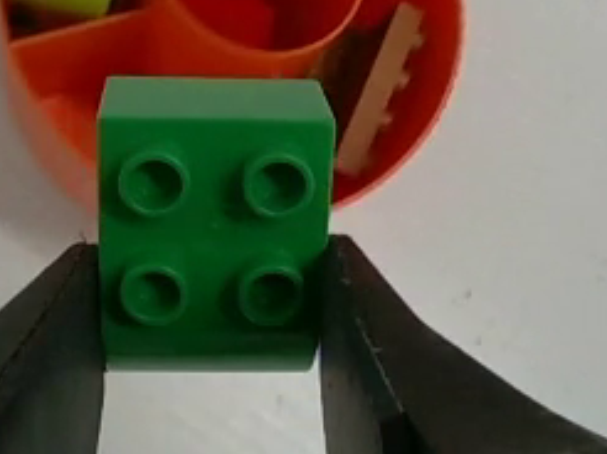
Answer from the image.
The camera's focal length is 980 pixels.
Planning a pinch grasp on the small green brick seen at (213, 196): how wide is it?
For the small green brick seen at (213, 196), the width is 32 mm.
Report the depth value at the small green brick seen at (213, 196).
Measured from the camera, the small green brick seen at (213, 196) is 135 mm away.
